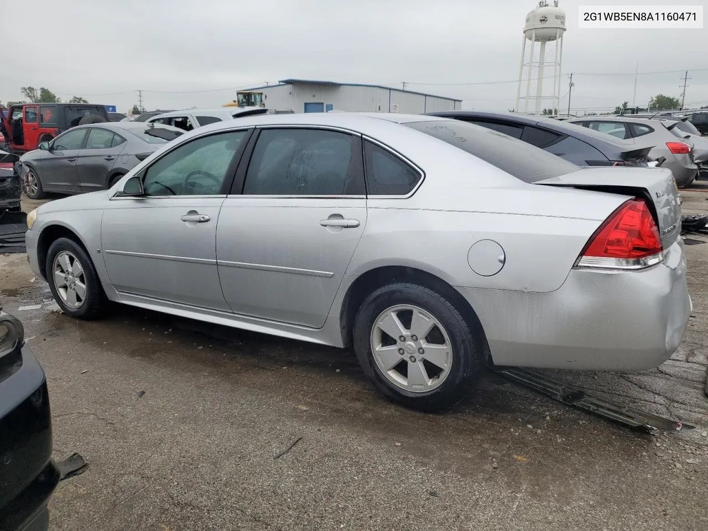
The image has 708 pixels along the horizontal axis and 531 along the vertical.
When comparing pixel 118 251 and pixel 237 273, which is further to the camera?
pixel 118 251

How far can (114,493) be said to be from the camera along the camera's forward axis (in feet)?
8.14

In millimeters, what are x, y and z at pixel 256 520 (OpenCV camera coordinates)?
(-386, 1014, 2283)

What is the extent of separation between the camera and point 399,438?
285 centimetres

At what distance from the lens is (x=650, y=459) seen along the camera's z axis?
261 cm

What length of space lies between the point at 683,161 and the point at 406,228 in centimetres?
973

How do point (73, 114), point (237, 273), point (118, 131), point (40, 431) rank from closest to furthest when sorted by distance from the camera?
1. point (40, 431)
2. point (237, 273)
3. point (118, 131)
4. point (73, 114)

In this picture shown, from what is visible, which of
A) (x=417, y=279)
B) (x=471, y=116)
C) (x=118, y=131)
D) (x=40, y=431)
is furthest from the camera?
(x=118, y=131)

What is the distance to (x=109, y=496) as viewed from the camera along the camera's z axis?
8.08 ft

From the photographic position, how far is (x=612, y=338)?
2535 millimetres

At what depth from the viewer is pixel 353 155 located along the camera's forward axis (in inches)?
128

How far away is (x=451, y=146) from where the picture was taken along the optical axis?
3068 mm

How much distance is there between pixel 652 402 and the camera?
3150 millimetres

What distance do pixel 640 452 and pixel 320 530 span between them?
1537 mm

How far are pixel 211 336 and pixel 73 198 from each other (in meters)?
1.67

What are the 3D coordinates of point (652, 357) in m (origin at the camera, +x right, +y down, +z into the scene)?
(1.33, 0.41, 2.55)

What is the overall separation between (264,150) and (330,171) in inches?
22.4

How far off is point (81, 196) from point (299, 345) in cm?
223

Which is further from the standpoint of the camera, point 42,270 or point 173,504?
point 42,270

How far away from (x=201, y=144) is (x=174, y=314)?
120 centimetres

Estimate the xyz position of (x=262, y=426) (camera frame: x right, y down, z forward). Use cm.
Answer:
(-48, 84, 299)

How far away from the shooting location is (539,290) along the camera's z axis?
2.58 metres
